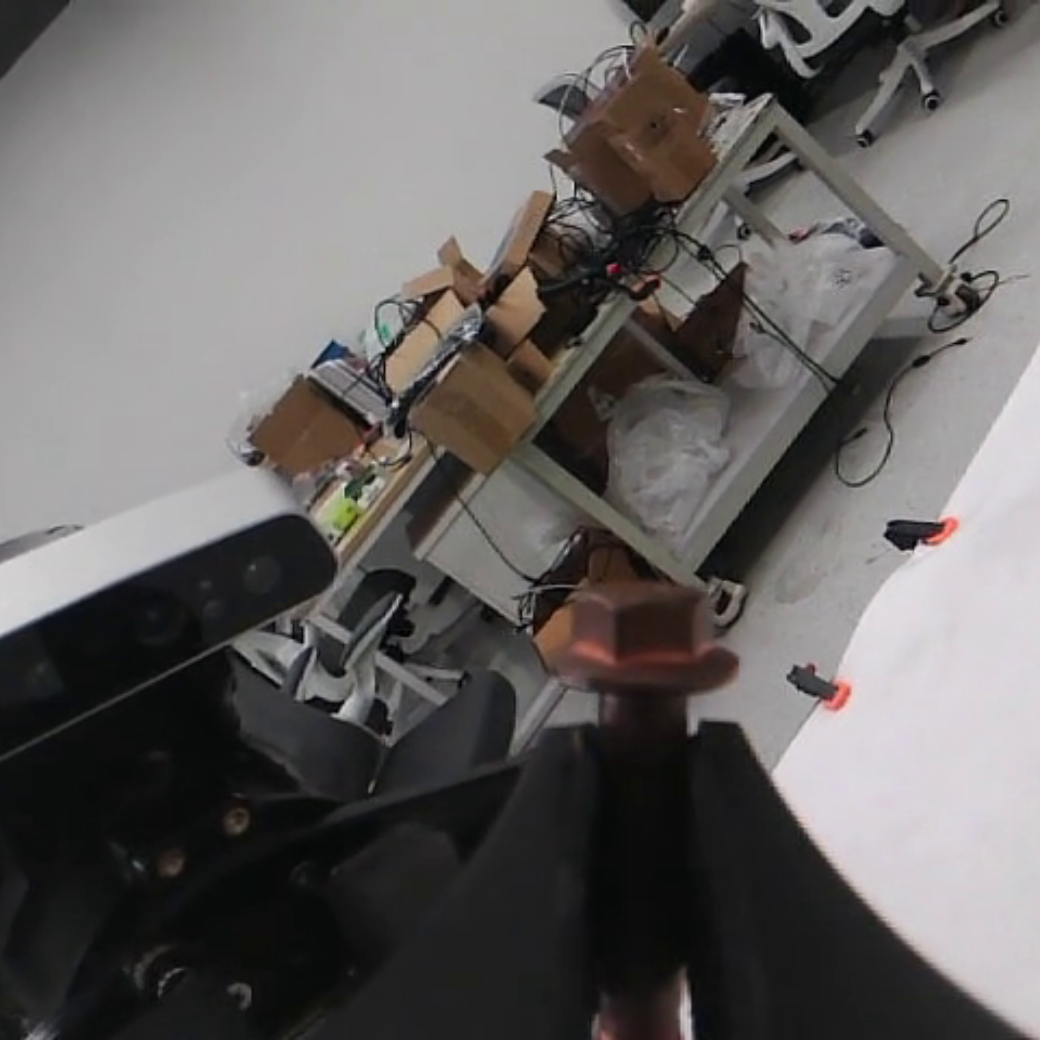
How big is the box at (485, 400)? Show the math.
Physical size ≈ 18.5 cm
Edge pixels: (445, 449), (509, 372)
Size in the image = √((509 − 445)² + (449 − 372)²) = 100 px
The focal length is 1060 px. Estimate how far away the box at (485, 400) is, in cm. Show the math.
Distance from the camera = focal length × physical size / size in the image = 1060 × 18.5 / 100 = 196.1 cm
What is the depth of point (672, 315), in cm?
242.4
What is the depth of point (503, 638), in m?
3.035
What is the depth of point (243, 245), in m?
3.329
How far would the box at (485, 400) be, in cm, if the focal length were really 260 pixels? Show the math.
Distance from the camera = focal length × physical size / size in the image = 260 × 18.5 / 100 = 48.1 cm
